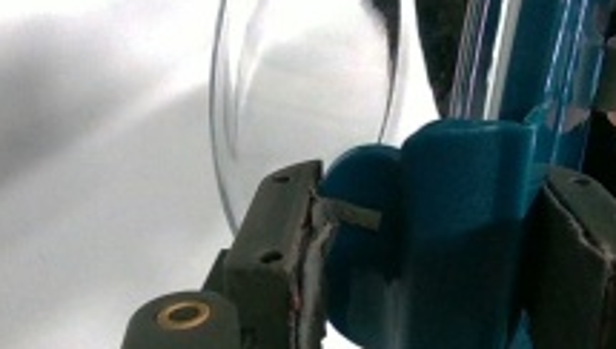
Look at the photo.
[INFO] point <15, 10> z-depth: 25.7 cm
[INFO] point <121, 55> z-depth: 28.4 cm
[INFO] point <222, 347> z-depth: 6.5 cm
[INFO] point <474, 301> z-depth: 9.2 cm
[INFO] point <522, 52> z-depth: 9.6 cm
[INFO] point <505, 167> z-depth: 8.7 cm
